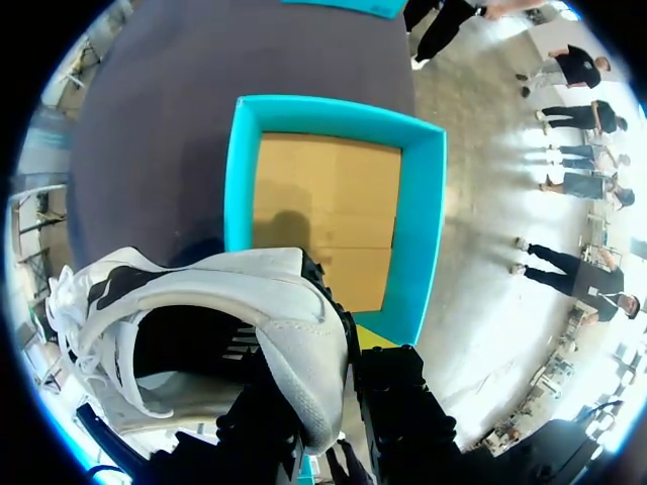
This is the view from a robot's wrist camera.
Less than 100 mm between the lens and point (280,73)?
No
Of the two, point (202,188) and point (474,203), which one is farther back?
Point (474,203) is further away.
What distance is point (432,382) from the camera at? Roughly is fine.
That's 1869 mm.
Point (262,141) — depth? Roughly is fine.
I'd estimate 330 mm.
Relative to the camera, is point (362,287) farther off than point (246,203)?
Yes
